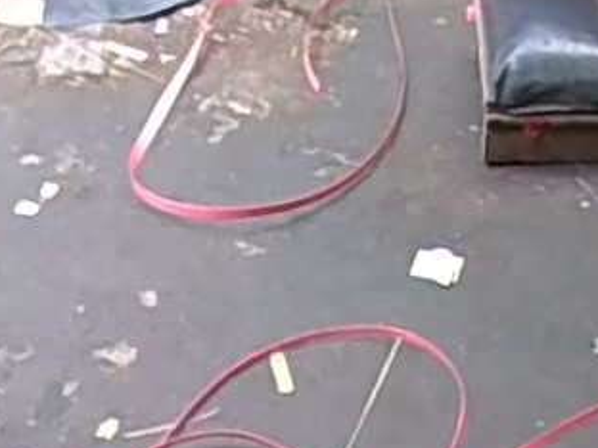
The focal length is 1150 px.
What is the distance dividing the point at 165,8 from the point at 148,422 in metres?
0.717

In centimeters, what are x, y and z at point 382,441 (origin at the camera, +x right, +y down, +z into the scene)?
(7.9, 20.6, 107.6)

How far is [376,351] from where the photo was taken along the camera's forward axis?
1156 mm

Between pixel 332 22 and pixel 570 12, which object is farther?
pixel 332 22

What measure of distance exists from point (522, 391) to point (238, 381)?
0.919 feet

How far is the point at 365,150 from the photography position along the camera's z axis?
1373 millimetres

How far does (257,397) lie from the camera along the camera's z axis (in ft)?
3.699

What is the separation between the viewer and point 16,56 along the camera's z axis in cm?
156.9

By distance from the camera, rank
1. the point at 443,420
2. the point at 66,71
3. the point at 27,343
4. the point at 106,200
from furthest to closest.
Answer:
1. the point at 66,71
2. the point at 106,200
3. the point at 27,343
4. the point at 443,420

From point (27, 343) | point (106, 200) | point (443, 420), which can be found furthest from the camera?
point (106, 200)

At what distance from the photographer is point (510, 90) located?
127.1cm

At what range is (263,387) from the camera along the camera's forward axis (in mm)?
1134

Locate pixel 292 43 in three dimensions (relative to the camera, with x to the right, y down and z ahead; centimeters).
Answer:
(-0.7, -24.0, 154.4)

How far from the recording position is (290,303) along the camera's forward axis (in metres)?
1.222

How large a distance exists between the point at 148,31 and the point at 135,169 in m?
0.305

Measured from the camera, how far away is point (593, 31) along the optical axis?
4.205ft

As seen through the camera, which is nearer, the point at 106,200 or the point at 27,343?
the point at 27,343

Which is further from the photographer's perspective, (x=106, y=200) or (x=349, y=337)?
(x=106, y=200)

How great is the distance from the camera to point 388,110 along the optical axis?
55.93 inches

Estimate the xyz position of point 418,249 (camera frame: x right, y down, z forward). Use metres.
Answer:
(0.131, 0.028, 1.247)

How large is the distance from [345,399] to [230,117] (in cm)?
46.2

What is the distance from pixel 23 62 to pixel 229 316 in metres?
0.539

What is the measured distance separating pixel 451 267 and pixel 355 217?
0.429 feet
